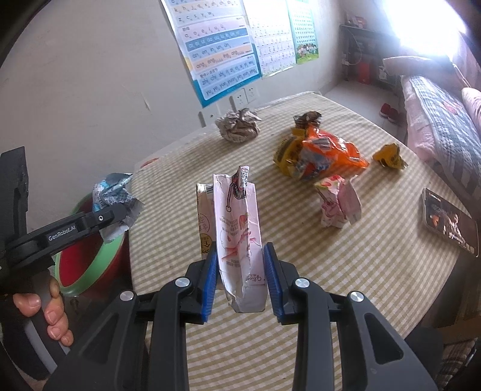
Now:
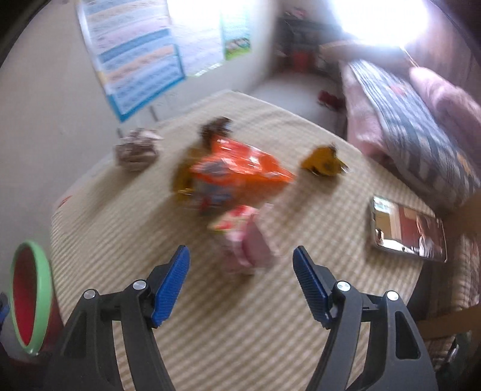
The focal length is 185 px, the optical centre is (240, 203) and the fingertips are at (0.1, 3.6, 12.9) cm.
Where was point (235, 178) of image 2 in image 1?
[334, 153]
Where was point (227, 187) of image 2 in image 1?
[328, 158]
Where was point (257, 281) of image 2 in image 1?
[343, 234]
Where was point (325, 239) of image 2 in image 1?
[390, 212]
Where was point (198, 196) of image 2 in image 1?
[304, 163]
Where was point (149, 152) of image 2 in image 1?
[251, 129]
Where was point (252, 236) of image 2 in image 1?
[346, 196]
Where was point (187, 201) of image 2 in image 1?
[289, 168]
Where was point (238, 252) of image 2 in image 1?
[338, 203]
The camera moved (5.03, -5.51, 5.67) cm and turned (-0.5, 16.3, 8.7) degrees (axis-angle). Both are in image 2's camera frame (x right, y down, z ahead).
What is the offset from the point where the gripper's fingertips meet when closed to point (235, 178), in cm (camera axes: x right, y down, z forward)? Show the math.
Same point in image 1: (334, 153)
Lens distortion: too large to triangulate
Depth by eye ~ 17.4 cm
Right of the camera = (x - centre x) * depth / focal length = (235 - 240) * 17.4 / 185 = -0.5 cm
Down from the camera = (y - centre y) * depth / focal length = (178 - 203) * 17.4 / 185 = -2.4 cm
From the fingertips = (right, down, depth) - fingertips = (-0.5, -2.4, 17.4) - (0.1, 3.6, 12.9) = (-0.6, -6.0, 4.5) cm
Between the fingers? no
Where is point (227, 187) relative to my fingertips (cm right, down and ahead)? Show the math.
Same point in image 1: (328, 158)
Lens distortion: too large to triangulate
Depth by eye ~ 17.5 cm
Right of the camera = (x - centre x) * depth / focal length = (227 - 240) * 17.5 / 185 = -1.2 cm
Down from the camera = (y - centre y) * depth / focal length = (187 - 203) * 17.5 / 185 = -1.5 cm
From the fingertips = (right, down, depth) - fingertips = (-1.2, -1.5, 17.5) - (0.1, 3.6, 12.9) = (-1.3, -5.1, 4.6) cm
Between the fingers? no
